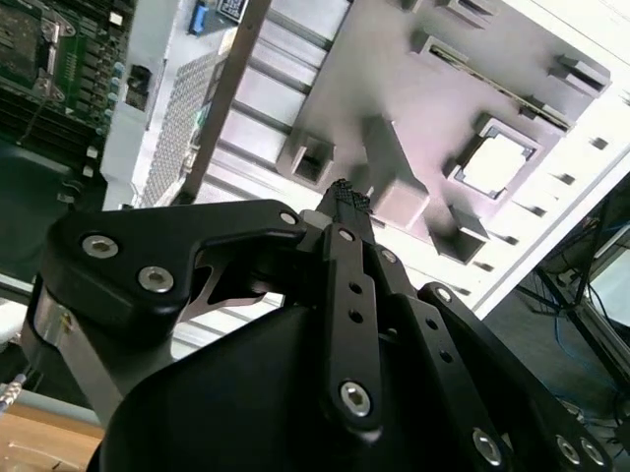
1. Is the surface at column 236, row 163 at a shallower depth than the surface at column 220, row 219? (yes/no)
No
2. Is the surface at column 508, row 162 at a shallower depth than the surface at column 265, row 275? (yes/no)
No
3. Is the surface at column 49, row 309 at a shallower depth than the surface at column 422, row 127? (yes/no)
Yes
4. please estimate depth for the surface at column 364, row 111
Measure in millimeters.
The surface at column 364, row 111 has a depth from the camera of 341 millimeters.
5. Determine the distance from the surface at column 508, row 162 to the surface at column 422, row 127. Measure in millimeters.
Measured point to point, the surface at column 508, row 162 and the surface at column 422, row 127 are 82 millimeters apart.
